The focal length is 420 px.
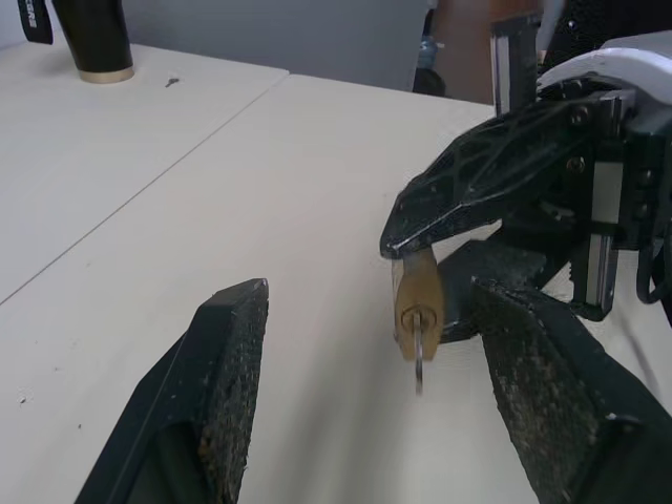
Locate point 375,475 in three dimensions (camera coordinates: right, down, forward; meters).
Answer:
(0.017, 0.095, 0.176)

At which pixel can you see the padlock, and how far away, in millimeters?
(419, 302), 95 millimeters

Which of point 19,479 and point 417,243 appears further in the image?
point 19,479

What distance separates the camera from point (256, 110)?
17.79 inches

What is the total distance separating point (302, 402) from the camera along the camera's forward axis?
7.78 inches

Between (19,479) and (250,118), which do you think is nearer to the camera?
(19,479)

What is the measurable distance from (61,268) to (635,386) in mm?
290

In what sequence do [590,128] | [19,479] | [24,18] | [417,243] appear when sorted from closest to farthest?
[417,243] < [590,128] < [19,479] < [24,18]

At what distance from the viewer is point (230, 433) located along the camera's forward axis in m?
0.07

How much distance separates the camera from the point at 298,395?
200 millimetres

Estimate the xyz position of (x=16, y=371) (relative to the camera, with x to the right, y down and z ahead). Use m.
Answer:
(-0.156, 0.058, 0.200)

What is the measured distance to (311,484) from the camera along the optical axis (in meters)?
0.17

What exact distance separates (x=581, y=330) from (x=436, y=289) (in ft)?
0.10

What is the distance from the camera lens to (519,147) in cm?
11.0

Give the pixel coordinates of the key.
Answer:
(419, 370)

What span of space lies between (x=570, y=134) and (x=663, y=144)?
23mm

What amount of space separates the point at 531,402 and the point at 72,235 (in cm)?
29.8

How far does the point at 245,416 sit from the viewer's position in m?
0.08

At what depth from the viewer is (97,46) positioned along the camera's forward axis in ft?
1.50
